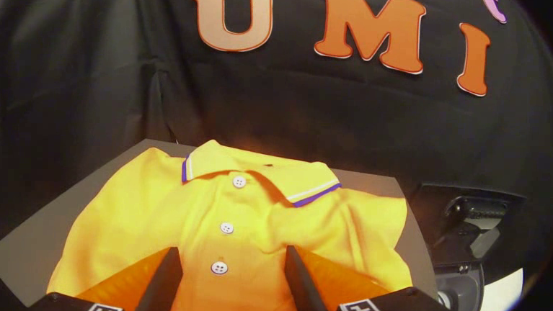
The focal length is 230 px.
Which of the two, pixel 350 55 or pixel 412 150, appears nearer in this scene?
pixel 350 55

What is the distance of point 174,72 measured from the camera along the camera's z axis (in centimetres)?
77.8

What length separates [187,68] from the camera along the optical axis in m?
0.79

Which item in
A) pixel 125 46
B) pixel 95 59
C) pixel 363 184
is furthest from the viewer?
pixel 125 46

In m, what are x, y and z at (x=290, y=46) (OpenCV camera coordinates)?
(0.063, -0.410, 0.688)

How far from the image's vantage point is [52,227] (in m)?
0.16

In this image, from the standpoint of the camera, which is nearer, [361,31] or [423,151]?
[361,31]

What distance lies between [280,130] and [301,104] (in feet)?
0.47

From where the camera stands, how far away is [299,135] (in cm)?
84.6

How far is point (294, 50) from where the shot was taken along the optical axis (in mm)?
693

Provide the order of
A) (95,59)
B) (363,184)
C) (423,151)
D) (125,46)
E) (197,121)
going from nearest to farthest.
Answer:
(363,184) < (95,59) < (125,46) < (423,151) < (197,121)

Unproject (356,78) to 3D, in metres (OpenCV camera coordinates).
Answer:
(0.276, -0.286, 0.702)

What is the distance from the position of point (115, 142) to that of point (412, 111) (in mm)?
1052

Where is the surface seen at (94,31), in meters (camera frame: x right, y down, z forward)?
(-0.554, -0.473, 0.461)

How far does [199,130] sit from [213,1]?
60.4 cm

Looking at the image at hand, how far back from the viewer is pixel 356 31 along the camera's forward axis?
0.62 m

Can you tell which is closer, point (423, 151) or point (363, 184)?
point (363, 184)

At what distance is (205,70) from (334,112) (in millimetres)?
497

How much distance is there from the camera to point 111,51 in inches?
21.83

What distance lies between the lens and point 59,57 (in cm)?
37.6

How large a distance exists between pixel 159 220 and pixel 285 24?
2.461 feet

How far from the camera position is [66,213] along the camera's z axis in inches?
7.56

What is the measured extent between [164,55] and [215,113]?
0.34 m
